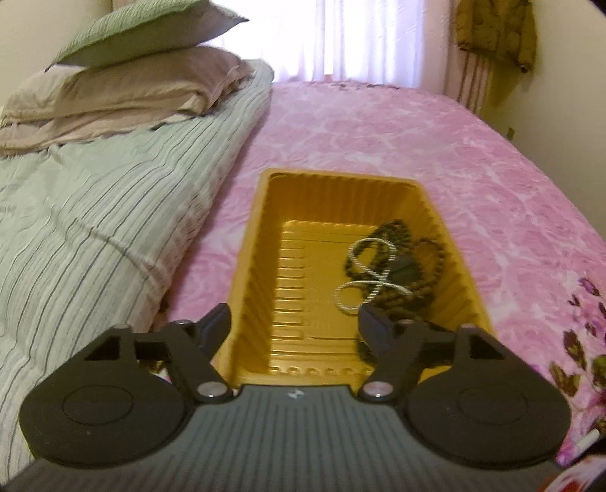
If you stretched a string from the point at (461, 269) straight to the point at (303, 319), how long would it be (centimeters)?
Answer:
15.7 centimetres
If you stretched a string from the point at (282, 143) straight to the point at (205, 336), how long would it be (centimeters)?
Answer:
55.3 centimetres
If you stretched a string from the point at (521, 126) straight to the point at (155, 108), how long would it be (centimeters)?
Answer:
215.8 centimetres
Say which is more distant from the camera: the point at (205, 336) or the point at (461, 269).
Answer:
The point at (461, 269)
